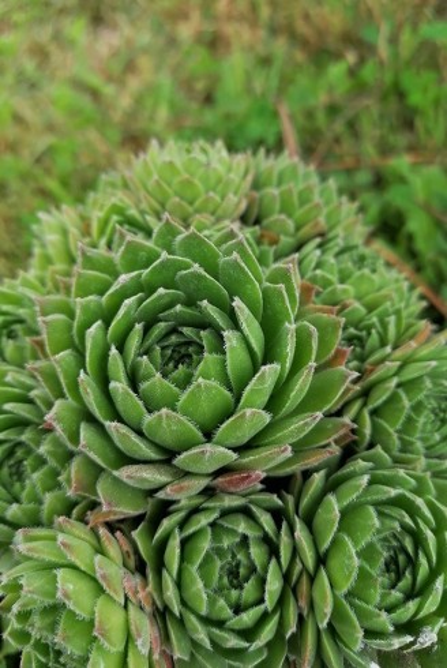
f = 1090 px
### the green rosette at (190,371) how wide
3.1 inches.

